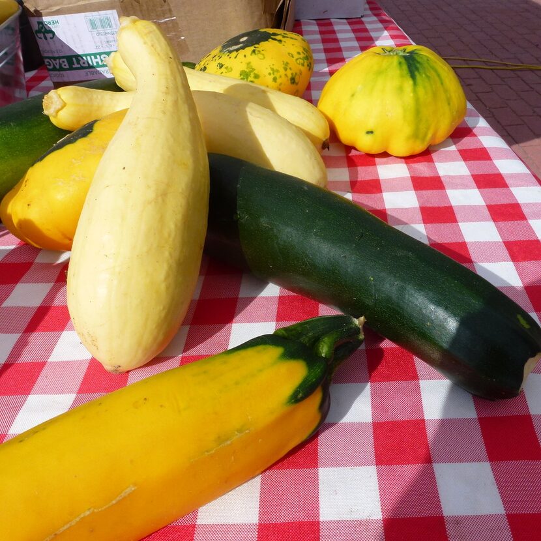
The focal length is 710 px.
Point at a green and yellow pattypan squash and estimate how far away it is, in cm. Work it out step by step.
Location: (394, 101)
Opposite edges: (317, 106), (465, 96)
Apparent size = sqrt((465 - 317)**2 + (106 - 96)**2) = 148 px
True size ~ 13.0 cm
Depth = focal length * true size / apparent size = 710 * 13.0 / 148 = 62.4 cm
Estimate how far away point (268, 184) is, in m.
0.504
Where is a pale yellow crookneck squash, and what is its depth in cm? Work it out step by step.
Location: (143, 215)
Opposite edges: (119, 371), (156, 25)
Apparent size = sqrt((156 - 119)**2 + (371 - 25)**2) = 348 px
True size ~ 21.6 cm
Depth = focal length * true size / apparent size = 710 * 21.6 / 348 = 44.1 cm
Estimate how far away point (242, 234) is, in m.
0.503
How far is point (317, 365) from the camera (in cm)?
41.7
